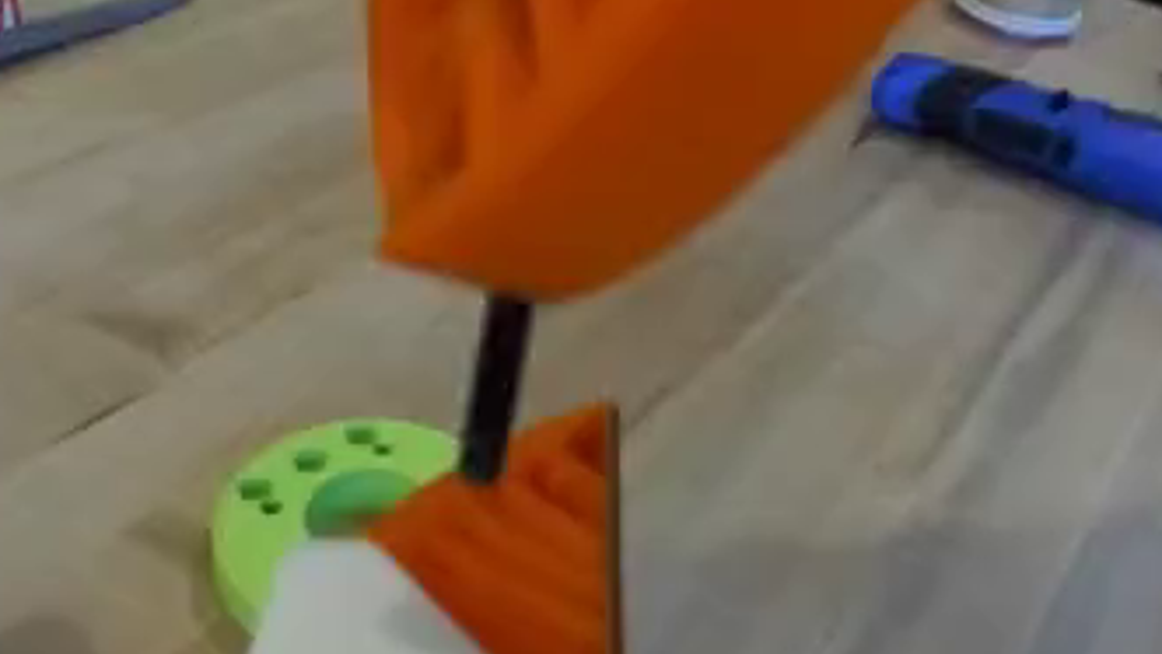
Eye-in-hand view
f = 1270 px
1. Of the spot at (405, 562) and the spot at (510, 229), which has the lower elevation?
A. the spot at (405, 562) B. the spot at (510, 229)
A
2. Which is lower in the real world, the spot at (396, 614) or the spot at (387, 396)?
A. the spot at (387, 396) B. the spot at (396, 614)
A
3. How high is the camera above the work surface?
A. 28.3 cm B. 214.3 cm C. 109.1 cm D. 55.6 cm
A
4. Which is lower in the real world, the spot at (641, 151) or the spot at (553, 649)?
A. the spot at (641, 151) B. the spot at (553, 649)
B
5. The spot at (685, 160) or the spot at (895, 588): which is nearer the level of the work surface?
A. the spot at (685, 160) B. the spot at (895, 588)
B
